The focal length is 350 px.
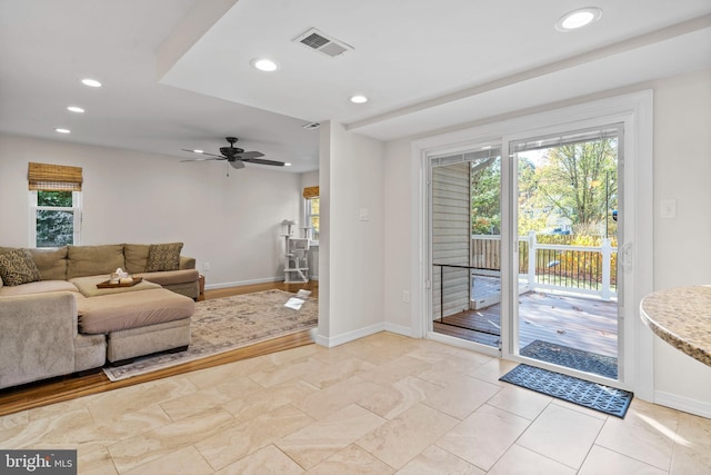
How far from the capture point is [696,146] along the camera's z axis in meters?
2.19

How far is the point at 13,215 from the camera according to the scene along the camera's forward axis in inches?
191

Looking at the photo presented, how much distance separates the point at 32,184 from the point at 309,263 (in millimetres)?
4802

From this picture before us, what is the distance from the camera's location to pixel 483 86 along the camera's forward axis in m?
2.57

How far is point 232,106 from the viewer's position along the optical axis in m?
3.68

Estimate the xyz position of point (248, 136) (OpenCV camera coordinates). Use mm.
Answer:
(-1529, -1442, 4980)

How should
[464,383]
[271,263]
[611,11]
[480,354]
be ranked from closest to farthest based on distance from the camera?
[611,11], [464,383], [480,354], [271,263]

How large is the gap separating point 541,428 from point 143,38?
3541 mm

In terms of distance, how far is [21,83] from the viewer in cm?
311

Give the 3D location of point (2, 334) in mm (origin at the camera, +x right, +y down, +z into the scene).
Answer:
(-2446, 670, 2422)

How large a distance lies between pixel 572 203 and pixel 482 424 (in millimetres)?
1874

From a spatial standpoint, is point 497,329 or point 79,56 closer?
point 79,56

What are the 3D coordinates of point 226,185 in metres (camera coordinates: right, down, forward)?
(-2.58, -1.04, 6.95)

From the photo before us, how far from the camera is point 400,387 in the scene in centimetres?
257

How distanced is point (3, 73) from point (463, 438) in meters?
4.39

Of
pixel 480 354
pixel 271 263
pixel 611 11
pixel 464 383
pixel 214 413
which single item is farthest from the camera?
pixel 271 263

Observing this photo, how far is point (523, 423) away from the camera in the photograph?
2105 mm

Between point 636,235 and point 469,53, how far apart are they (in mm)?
1682

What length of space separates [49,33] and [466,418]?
12.0ft

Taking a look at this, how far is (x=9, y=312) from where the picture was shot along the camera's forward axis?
243 cm

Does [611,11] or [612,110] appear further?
[612,110]

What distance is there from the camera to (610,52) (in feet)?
6.59

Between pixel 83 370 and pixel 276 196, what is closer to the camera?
pixel 83 370
